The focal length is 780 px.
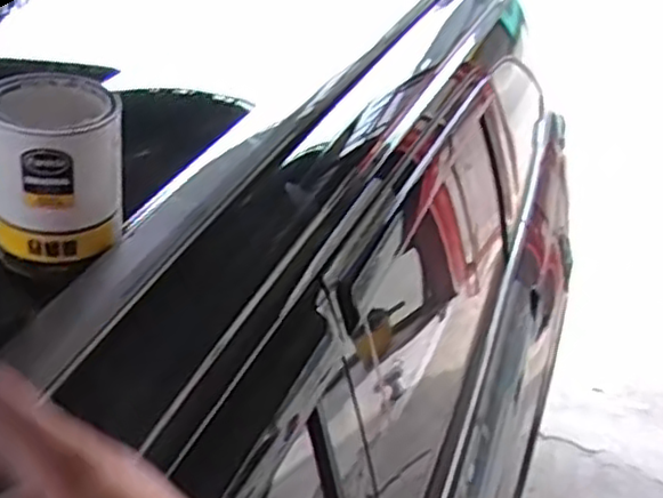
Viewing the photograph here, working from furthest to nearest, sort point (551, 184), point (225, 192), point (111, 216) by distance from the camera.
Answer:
point (551, 184) → point (225, 192) → point (111, 216)

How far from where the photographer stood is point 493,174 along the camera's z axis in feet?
4.777

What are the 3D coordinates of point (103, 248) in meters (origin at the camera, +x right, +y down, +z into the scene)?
(-0.182, 0.000, 0.619)

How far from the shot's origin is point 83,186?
58.1 centimetres

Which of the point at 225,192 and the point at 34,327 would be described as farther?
the point at 225,192

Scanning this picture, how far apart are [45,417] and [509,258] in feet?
4.194

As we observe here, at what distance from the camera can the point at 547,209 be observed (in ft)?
6.930

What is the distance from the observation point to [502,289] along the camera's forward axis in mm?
1440

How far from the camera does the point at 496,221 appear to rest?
4.825 ft

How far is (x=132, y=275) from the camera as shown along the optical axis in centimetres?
60.7

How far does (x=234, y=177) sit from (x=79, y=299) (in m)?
0.180

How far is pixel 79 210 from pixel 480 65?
2.695ft

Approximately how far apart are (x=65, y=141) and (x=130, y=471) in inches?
12.78

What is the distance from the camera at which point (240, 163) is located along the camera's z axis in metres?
0.701

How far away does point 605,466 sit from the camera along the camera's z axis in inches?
103.21

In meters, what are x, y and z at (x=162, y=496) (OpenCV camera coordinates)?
(-0.064, 0.094, 0.295)

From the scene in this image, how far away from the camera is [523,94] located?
1.944 meters

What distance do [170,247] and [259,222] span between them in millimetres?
151

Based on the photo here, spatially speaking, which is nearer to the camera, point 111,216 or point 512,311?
point 111,216

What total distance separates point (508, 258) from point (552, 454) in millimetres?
1366

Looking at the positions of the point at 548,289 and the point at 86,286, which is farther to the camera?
the point at 548,289

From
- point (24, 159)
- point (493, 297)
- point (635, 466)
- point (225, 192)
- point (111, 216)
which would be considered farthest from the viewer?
point (635, 466)

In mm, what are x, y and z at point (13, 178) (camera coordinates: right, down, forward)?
(-231, -51, 565)
